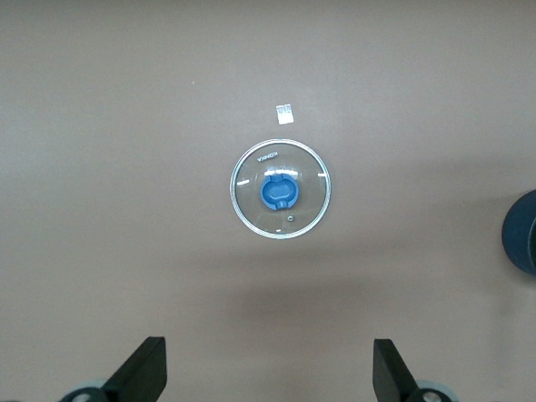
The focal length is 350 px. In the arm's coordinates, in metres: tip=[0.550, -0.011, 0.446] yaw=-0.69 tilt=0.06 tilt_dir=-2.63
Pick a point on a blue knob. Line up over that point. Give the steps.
Blue knob: pixel (279, 189)
Going straight down, the gripper lands at: (293, 209)
Gap right in the image ≈ -0.021 m
Gap up in the image ≈ 0.038 m
Image right, in the arm's axes = (cos(yaw), sin(yaw)) = (cos(-0.69), sin(-0.69)) = (0.771, -0.637)
Image up, in the arm's axes = (-sin(yaw), cos(yaw)) = (0.637, 0.771)
Move = gap right × image right + gap up × image up = -0.021 × (0.771, -0.637) + 0.038 × (0.637, 0.771) = (0.008, 0.043) m
Goal = tip + move = (0.550, -0.011) + (0.008, 0.043) = (0.558, 0.032) m
Length of the move = √(0.008² + 0.043²) = 0.044 m
Lined up before the move (within 0.02 m)? 0.044 ≥ 0.02, so no
